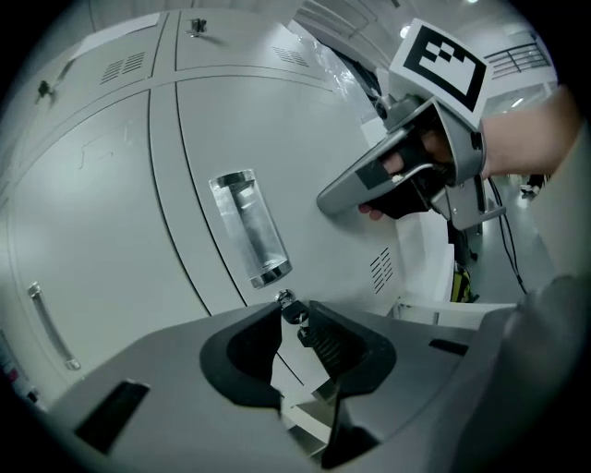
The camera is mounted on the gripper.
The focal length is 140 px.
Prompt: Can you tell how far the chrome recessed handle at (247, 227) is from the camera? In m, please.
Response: The z-distance from the camera to the chrome recessed handle at (247, 227) is 0.124m.

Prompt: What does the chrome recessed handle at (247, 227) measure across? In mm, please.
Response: For the chrome recessed handle at (247, 227), the width is 42mm.

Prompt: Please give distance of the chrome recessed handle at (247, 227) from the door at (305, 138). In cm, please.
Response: The direct distance between the chrome recessed handle at (247, 227) and the door at (305, 138) works out to 13.6cm.

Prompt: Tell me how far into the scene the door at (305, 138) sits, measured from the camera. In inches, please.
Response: In this image, the depth of the door at (305, 138) is roughly 6.3in.

